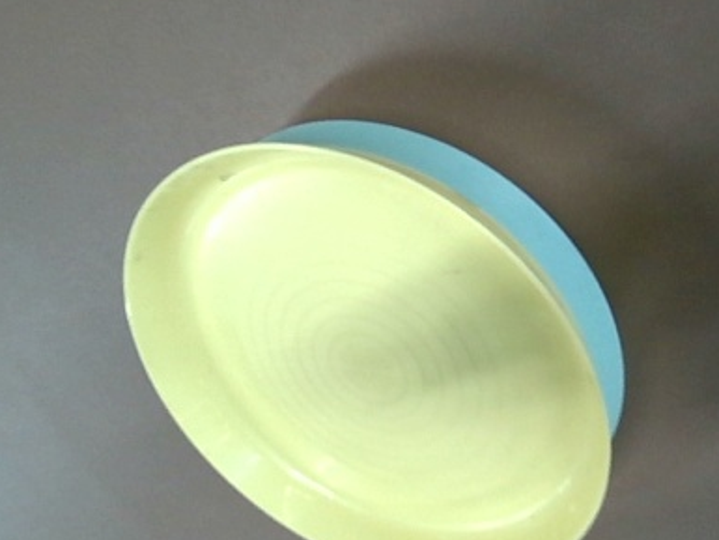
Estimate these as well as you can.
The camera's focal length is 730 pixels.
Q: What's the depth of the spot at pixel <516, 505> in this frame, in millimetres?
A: 238 millimetres
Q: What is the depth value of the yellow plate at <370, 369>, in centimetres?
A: 24.3 centimetres
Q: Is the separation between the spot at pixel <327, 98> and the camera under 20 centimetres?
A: no
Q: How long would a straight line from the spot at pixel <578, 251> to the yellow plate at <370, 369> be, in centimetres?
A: 7.9 centimetres
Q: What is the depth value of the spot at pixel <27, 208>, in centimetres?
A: 35.8 centimetres
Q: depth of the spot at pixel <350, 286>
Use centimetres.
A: 23.0 centimetres
